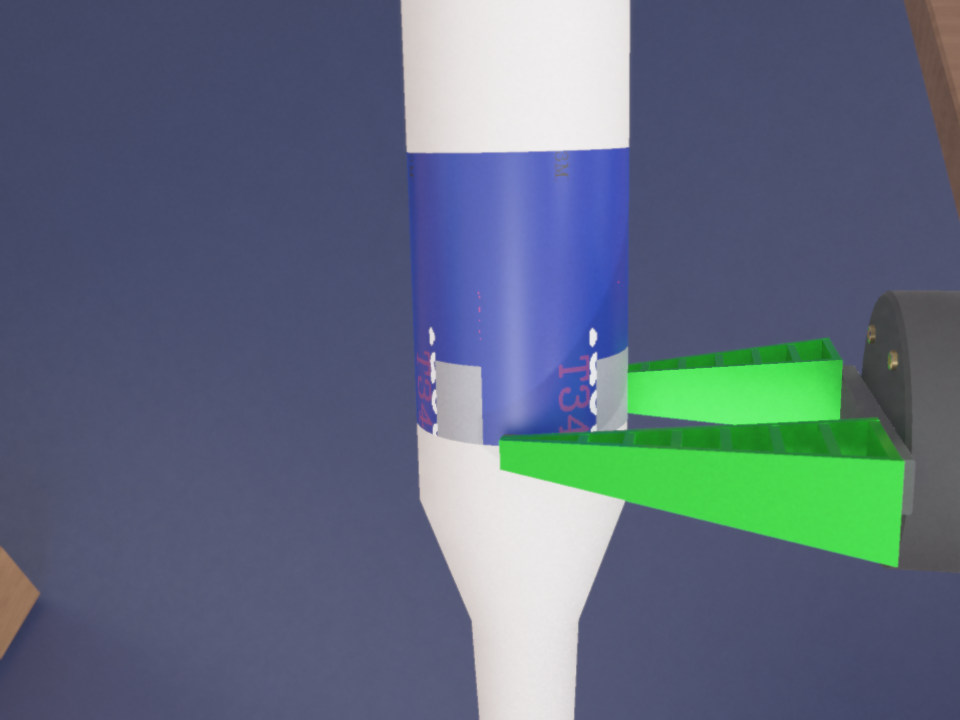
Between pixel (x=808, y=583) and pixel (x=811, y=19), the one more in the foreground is pixel (x=808, y=583).
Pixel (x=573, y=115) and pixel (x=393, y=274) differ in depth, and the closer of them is pixel (x=573, y=115).
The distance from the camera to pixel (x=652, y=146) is 1462 mm.
